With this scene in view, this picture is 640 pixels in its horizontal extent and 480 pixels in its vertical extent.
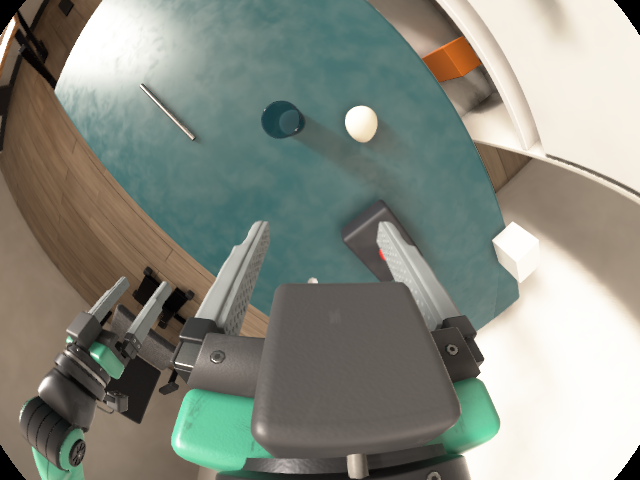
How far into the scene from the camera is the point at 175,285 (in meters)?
1.433

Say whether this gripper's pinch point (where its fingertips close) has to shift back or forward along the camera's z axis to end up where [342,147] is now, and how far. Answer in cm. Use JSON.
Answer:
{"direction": "forward", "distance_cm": 19.2}

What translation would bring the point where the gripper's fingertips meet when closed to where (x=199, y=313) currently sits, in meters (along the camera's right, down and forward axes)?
(-0.051, 0.036, -0.089)

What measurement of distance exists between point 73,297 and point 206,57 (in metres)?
3.027

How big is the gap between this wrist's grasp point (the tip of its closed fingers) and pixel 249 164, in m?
0.268

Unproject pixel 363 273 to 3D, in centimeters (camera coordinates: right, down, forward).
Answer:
(9.3, 7.2, 48.2)

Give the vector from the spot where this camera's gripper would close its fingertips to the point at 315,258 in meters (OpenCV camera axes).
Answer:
(-0.012, 0.044, 0.293)

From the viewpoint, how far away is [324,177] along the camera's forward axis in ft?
1.263

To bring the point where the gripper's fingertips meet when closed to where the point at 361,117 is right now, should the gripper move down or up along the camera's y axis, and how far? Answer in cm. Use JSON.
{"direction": "up", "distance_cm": 17.4}

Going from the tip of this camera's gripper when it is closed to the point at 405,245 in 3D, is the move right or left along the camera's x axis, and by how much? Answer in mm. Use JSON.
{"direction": "right", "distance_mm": 48}

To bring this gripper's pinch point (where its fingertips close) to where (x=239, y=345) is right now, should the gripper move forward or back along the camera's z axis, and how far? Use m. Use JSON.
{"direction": "back", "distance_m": 0.111}

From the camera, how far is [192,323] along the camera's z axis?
0.234ft

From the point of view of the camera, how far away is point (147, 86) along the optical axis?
0.915 feet

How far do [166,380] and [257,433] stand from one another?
3095 mm

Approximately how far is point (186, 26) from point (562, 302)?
1.357 meters

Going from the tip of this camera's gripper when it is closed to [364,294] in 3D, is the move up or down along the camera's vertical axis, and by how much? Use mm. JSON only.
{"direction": "down", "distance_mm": 18}

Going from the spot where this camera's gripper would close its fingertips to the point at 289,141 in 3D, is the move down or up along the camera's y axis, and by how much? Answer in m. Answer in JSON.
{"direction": "up", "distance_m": 0.157}

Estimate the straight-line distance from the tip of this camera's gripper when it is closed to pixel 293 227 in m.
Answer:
0.266

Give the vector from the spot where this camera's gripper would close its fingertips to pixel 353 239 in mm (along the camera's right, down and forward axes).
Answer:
(54, 5, 217)

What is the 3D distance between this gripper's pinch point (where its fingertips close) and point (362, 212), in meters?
0.258
